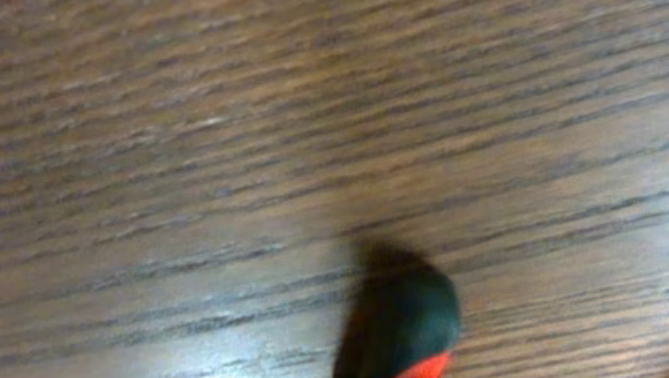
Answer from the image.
Between the spot at (464,360) and the spot at (619,193), how far is it in metres? Answer: I get 0.04 m.
At what distance from the camera does the spot at (603,124) appear in metres? Answer: Its depth is about 0.07 m.
I'd like to know the distance between the spot at (91,336) and the spot at (208,106). (in metres) Answer: Best guess: 0.05 m.
Please tell me the depth of the spot at (464,360) as seen from the camera. (in metres) Answer: It's 0.09 m away.
Along the viewing direction, how far away is the spot at (619,193) in metres? Answer: About 0.07 m from the camera.
Estimate the camera's range to the spot at (208,106). (in metres) Answer: 0.08 m or so.
How much distance separates the camera from the spot at (362,4) in metres? Answer: Its depth is about 0.07 m.
From this vantage point, how far off is the spot at (91,323) in metres? Answer: That's 0.09 m.
